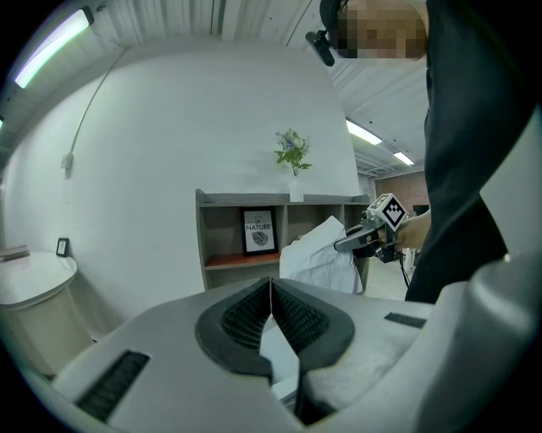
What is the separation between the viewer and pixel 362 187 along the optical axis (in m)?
4.433

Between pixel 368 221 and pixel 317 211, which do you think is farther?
pixel 317 211

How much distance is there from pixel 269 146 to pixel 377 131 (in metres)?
3.273

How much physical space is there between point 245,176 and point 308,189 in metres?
0.334

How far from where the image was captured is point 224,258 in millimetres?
475

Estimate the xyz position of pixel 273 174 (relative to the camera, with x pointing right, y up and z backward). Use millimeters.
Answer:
(13, 205, -599)

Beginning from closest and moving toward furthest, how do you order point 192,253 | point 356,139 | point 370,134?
point 192,253, point 370,134, point 356,139

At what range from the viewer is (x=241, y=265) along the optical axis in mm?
426

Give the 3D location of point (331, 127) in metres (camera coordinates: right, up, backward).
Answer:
(0.422, 0.631, -0.739)

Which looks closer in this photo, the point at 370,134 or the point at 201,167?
the point at 201,167

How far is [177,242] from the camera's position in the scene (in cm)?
46.1

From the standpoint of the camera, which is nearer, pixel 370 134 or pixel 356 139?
pixel 370 134

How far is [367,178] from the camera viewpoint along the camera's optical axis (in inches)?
181.08

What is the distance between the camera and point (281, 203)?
18.52 inches

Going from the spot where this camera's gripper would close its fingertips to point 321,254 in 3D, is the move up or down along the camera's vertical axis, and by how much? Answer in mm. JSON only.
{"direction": "down", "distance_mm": 42}

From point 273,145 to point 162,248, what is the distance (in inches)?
27.68

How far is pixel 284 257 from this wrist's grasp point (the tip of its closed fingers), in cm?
24.9

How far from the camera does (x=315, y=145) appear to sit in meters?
0.681

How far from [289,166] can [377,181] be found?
6249 mm

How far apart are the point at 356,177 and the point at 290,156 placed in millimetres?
626

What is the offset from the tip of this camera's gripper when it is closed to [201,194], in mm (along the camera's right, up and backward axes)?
(-256, 132, -305)

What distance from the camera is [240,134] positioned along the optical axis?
0.545 metres

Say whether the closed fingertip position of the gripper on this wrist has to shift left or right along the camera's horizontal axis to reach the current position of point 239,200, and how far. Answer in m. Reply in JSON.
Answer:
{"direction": "left", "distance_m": 0.146}

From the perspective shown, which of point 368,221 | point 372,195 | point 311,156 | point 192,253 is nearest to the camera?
point 368,221

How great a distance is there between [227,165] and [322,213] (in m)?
0.551

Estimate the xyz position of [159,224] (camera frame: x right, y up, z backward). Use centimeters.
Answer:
(-47.0, -3.2, -43.7)

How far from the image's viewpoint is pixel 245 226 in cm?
53.3
